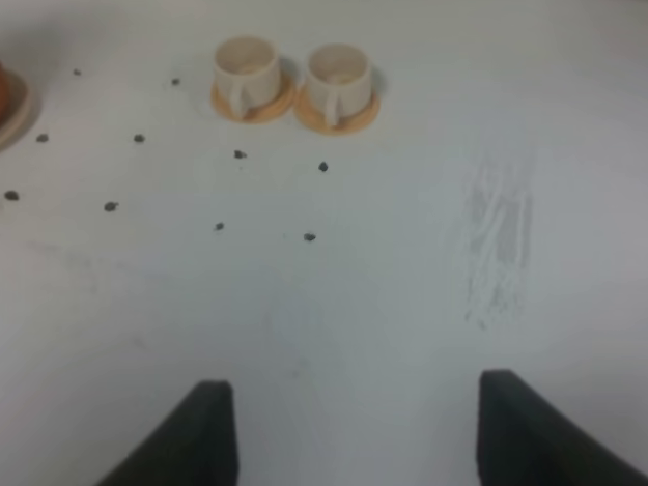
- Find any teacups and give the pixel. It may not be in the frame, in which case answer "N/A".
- (x=247, y=66)
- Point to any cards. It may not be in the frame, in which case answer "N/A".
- N/A
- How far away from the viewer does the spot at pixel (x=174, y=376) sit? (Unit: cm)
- around 41.3 centimetres
